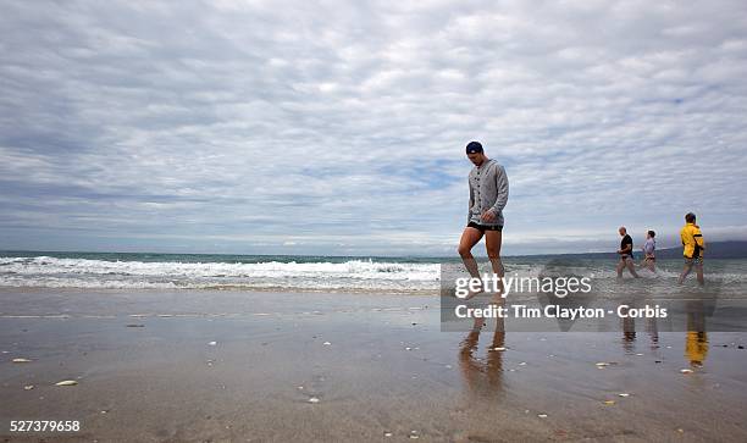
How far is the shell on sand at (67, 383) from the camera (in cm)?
277.1
